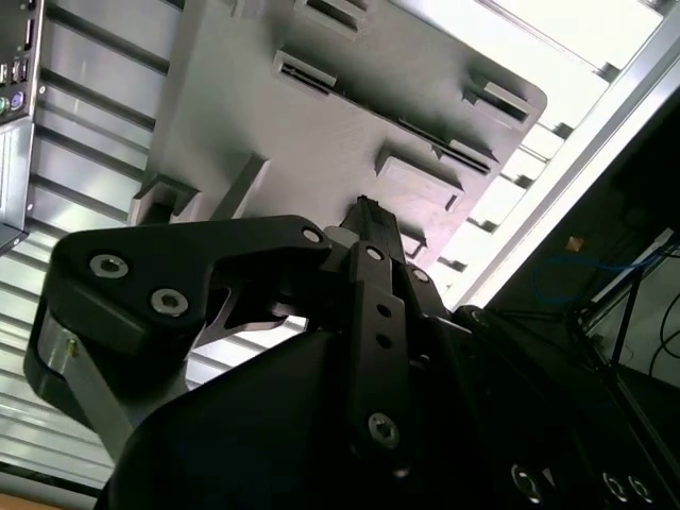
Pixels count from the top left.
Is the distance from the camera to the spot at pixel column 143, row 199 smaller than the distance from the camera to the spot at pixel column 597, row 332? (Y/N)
Y
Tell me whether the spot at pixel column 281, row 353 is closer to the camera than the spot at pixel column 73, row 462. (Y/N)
Y
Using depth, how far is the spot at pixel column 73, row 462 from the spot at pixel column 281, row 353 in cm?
56.6 cm
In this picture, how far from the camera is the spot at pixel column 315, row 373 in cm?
8.0 cm
